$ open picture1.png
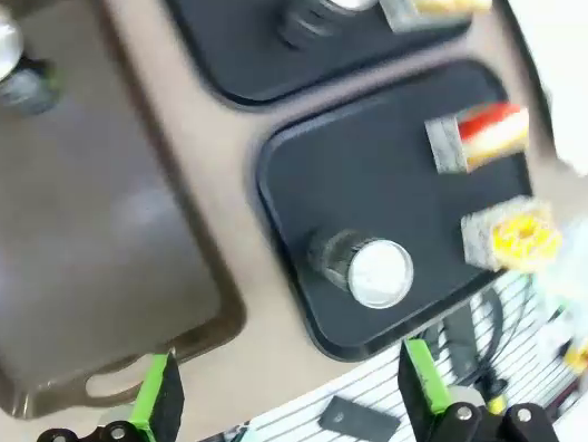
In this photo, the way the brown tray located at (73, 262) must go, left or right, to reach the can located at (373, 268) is right.
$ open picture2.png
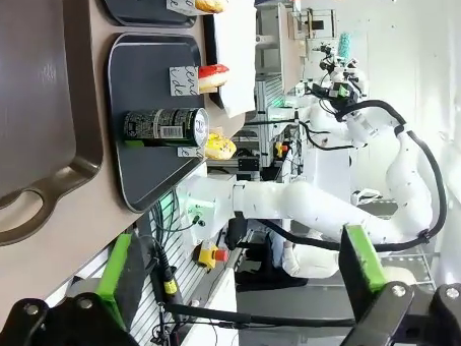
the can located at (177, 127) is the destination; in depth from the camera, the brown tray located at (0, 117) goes farther
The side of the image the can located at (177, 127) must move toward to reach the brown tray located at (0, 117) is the left.
